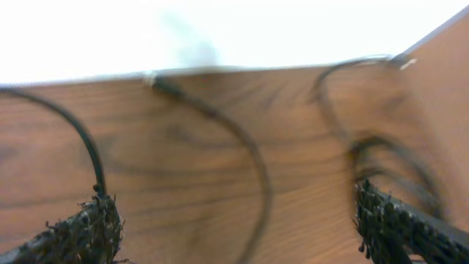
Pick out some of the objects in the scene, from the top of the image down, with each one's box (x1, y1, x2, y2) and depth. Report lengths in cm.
1. black cable: [313, 55, 443, 219]; 29.5 cm
2. black cable: [152, 77, 273, 264]; 25.1 cm

